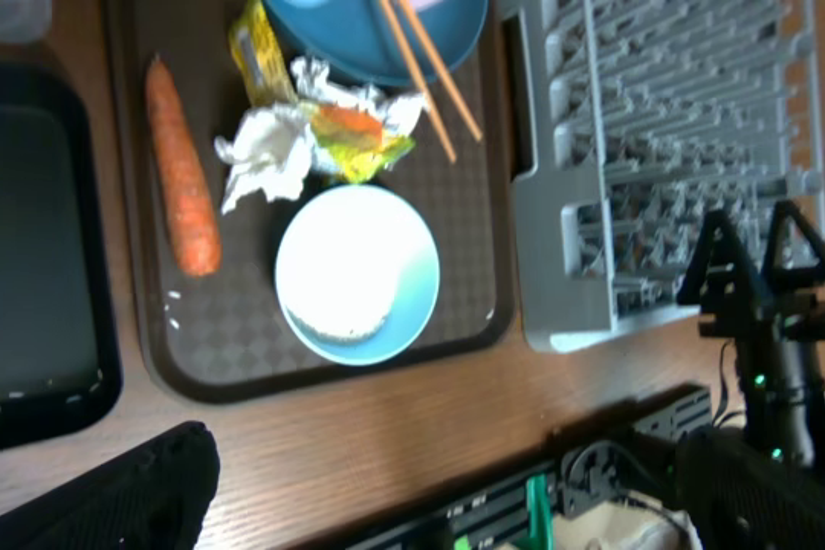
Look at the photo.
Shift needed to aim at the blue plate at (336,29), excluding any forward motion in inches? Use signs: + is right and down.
(-3.3, -3.0)
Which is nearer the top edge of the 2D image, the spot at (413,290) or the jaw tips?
The spot at (413,290).
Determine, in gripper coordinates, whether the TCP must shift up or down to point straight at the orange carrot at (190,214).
down
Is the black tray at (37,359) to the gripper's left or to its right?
left
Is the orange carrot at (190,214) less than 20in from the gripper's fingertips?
Yes.
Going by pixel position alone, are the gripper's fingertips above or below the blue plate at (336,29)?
Below.
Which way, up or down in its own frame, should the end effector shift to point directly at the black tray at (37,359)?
down
